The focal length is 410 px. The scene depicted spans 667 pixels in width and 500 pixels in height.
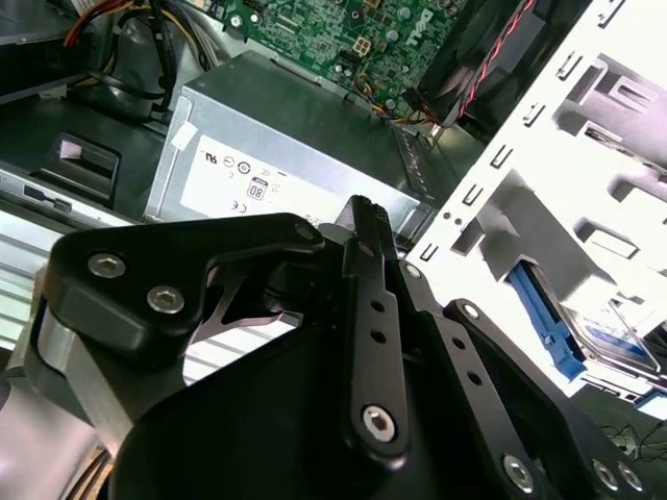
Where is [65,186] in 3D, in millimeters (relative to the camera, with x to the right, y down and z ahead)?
(-142, -32, 217)

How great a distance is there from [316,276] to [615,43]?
1.116 feet

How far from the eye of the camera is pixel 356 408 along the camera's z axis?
63 mm

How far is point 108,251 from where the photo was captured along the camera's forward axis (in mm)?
78

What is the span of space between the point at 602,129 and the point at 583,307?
0.487 feet

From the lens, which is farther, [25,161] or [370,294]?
[25,161]

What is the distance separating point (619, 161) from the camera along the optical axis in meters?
0.36

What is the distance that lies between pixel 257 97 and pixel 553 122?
0.25m

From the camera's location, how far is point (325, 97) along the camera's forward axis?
31.4 cm

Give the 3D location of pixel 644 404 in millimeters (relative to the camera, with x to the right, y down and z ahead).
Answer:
(227, 114, 297)

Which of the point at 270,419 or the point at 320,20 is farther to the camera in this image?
the point at 320,20

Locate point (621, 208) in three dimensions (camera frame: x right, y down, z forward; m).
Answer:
(0.269, -0.036, 0.380)

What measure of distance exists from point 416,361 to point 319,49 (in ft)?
0.92

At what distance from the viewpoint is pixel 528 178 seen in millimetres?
369

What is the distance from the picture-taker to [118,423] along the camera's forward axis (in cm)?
6.4

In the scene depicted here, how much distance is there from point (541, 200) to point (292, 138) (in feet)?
0.91

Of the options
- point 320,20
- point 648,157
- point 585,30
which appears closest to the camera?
point 585,30

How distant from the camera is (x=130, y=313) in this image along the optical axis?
6.8 cm

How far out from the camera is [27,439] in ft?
1.24

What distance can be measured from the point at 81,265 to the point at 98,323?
0.037ft

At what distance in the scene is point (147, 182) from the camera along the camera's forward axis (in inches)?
11.25

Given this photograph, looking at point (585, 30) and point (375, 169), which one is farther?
point (375, 169)

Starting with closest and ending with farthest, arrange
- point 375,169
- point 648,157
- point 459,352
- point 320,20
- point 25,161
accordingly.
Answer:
1. point 459,352
2. point 375,169
3. point 25,161
4. point 320,20
5. point 648,157
